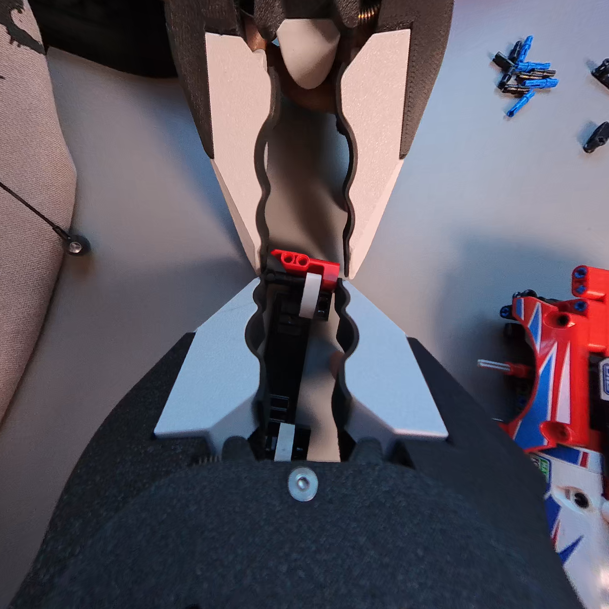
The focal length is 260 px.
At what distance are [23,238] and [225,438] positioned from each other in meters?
0.17

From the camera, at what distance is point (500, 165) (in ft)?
0.58

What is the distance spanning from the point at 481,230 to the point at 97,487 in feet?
0.71

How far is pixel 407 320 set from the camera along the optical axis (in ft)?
0.52

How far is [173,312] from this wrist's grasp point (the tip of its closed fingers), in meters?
0.08

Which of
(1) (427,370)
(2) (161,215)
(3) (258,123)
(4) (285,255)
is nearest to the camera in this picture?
(1) (427,370)

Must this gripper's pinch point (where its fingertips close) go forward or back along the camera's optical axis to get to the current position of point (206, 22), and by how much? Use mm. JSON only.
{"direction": "back", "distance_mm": 61}

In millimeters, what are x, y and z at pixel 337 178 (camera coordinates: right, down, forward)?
(22, -85, 171)

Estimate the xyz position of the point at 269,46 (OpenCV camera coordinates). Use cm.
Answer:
(-1.7, -12.3, 12.2)

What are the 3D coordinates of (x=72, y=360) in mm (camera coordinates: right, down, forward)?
(-133, 32, 146)

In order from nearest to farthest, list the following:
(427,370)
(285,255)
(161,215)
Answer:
1. (427,370)
2. (285,255)
3. (161,215)

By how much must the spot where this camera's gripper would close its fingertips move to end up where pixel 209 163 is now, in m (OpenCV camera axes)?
(-0.063, -0.079, 0.017)

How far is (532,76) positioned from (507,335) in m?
0.19

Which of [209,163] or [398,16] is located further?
[209,163]

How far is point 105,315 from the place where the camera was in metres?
0.15

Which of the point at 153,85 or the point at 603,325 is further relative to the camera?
the point at 153,85

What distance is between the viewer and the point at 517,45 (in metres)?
0.19

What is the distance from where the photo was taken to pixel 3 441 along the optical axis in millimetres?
138

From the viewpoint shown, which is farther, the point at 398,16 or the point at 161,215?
the point at 161,215

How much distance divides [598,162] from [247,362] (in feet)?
0.90

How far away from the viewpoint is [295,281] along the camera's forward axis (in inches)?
5.56

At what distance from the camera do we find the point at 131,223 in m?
0.16

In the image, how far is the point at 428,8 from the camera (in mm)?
87

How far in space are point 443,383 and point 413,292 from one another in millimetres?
96

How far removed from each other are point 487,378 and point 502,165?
146 millimetres

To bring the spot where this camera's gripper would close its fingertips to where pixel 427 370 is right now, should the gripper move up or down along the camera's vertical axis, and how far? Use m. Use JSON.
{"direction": "down", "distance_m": 0.035}

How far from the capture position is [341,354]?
150 millimetres
